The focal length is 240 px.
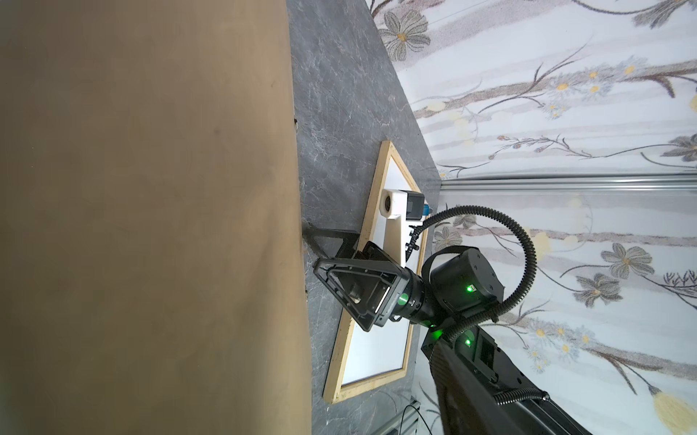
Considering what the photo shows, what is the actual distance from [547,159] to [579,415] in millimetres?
655

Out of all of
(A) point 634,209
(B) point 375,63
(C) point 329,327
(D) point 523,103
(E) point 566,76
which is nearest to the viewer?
(C) point 329,327

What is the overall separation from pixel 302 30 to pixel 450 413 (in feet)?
1.197

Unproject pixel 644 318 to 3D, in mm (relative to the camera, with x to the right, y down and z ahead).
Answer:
(736, 249, 620)

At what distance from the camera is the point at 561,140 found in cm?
67.2

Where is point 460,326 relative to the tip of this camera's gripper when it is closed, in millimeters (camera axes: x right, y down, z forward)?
(128, 76, 204)

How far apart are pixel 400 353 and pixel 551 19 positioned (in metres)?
0.717

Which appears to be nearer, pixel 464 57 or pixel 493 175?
pixel 464 57

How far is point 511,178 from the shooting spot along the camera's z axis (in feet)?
2.832

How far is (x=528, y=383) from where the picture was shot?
30.5 centimetres

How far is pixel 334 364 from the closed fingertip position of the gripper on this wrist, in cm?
33.0

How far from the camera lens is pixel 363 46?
0.420m

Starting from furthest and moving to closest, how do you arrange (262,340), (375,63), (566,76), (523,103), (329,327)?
(523,103), (566,76), (375,63), (329,327), (262,340)

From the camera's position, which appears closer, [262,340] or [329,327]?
[262,340]

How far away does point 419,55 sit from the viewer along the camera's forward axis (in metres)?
0.528

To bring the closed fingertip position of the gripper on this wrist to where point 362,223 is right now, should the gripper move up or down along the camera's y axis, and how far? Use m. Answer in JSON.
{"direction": "up", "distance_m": 0.037}

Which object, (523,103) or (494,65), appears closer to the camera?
(494,65)

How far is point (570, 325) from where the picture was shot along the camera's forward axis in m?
0.685

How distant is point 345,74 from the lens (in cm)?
38.0

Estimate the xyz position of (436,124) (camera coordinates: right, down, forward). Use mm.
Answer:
(232, -246, 710)

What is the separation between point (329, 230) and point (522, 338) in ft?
2.407

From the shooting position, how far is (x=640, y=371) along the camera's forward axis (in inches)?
23.47

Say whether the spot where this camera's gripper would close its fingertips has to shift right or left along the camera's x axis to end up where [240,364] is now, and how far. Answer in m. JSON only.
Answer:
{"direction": "left", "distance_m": 0.074}

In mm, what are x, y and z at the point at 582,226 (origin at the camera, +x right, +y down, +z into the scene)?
(689, 32, 744)

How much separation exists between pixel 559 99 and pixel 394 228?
56.8 cm

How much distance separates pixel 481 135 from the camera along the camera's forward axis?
2.368 ft
